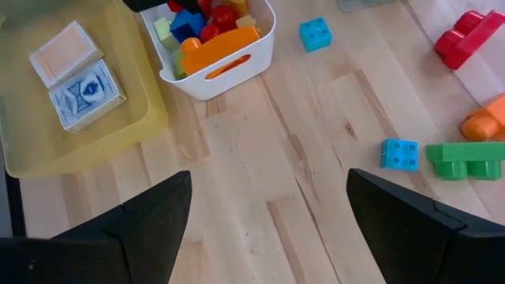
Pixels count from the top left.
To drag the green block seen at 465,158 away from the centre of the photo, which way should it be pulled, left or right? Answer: right
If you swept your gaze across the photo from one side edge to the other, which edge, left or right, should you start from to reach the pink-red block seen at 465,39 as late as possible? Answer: left
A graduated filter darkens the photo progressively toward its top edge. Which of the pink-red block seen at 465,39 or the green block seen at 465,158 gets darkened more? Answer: the pink-red block
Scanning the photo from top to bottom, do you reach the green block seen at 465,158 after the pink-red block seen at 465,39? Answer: yes
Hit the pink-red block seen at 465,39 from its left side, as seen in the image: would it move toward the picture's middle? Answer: no
